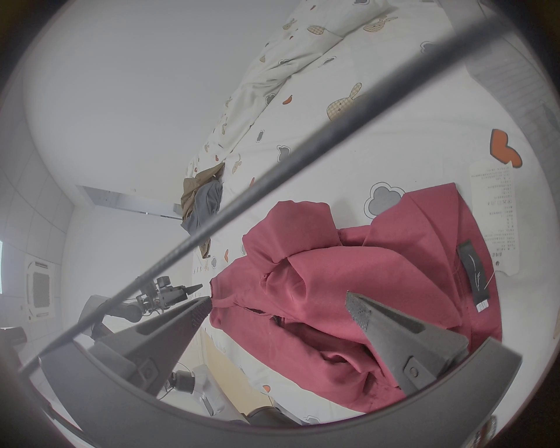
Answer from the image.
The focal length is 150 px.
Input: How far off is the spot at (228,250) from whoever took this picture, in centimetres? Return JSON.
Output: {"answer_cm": 48.4}
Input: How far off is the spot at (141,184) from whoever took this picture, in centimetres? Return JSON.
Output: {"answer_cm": 150.3}
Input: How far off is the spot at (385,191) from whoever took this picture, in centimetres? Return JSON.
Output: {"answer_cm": 14.2}
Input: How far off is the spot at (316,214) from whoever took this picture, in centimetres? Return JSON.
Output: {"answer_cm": 16.0}
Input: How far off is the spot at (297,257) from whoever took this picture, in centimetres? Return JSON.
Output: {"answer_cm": 14.0}
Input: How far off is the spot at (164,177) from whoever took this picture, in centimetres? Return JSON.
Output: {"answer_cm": 147.5}
